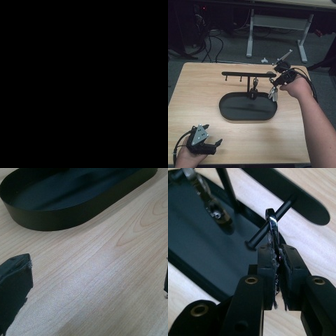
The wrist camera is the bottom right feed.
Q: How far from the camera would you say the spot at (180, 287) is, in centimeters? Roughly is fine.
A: Approximately 28 centimeters.
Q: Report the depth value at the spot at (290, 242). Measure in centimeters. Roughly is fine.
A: Approximately 28 centimeters.
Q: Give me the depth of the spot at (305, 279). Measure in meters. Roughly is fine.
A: Approximately 0.08 meters.
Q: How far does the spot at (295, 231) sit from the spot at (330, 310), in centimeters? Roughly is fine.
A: Approximately 24 centimeters.
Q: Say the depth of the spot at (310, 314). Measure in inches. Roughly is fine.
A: Approximately 3 inches.
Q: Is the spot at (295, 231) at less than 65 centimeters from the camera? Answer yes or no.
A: Yes.
